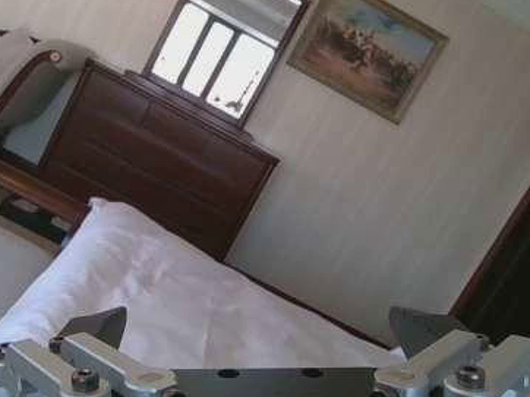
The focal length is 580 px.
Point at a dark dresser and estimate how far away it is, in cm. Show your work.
Pixel: (129, 142)
Edges: (63, 115), (252, 205)
Size in the image = √((252 - 63)² + (205 - 115)²) = 209 px
Real size ≈ 112.2 cm
Depth = focal length × real size / size in the image = 580 × 112.2 / 209 = 311.4 cm
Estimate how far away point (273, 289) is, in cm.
369.4
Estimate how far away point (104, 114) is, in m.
3.07
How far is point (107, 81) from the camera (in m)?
3.04
